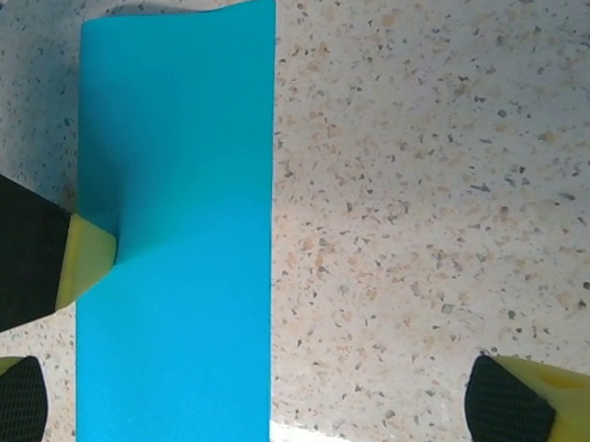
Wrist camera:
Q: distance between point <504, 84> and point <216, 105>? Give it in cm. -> 10.5cm
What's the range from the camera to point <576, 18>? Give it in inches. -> 5.7in
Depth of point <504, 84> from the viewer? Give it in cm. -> 15.5cm
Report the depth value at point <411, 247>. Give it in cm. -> 16.9cm
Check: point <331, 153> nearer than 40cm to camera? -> yes
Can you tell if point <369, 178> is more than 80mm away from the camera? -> yes
